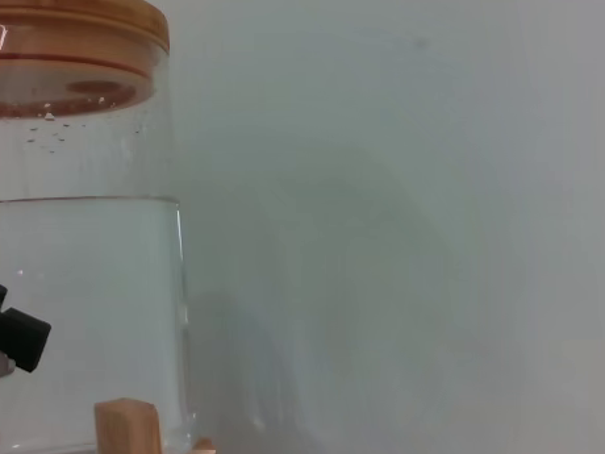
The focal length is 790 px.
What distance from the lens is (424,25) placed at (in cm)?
44.2

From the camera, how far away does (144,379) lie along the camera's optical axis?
0.362m

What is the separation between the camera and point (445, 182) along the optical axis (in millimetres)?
436

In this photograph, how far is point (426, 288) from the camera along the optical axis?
1.454ft

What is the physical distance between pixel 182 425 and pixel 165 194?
0.113 meters

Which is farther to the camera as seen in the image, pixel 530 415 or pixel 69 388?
pixel 530 415

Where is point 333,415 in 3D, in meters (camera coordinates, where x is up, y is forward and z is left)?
(-0.113, 0.477, -0.019)

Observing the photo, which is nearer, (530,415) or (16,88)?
(16,88)

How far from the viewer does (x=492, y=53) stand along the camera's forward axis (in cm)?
42.3

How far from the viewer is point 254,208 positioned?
50.1 cm

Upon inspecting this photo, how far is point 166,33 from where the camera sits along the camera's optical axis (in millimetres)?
400

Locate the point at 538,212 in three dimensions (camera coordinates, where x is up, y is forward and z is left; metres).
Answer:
(0.007, 0.411, -0.122)

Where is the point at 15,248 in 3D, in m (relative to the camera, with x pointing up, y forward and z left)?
(-0.009, 0.342, 0.123)

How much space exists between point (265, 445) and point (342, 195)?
0.167 metres

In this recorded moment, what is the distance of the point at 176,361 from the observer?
0.385 m

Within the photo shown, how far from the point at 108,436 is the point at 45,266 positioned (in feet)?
0.254

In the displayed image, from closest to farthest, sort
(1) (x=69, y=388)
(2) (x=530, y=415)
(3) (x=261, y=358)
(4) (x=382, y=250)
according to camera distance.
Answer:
(1) (x=69, y=388), (2) (x=530, y=415), (4) (x=382, y=250), (3) (x=261, y=358)

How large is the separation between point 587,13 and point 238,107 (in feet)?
0.697

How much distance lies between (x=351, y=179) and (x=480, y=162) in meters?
0.077

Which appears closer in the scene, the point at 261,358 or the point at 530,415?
the point at 530,415

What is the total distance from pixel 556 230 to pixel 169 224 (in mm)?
196

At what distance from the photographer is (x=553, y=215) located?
1.338 feet

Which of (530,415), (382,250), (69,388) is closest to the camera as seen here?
(69,388)
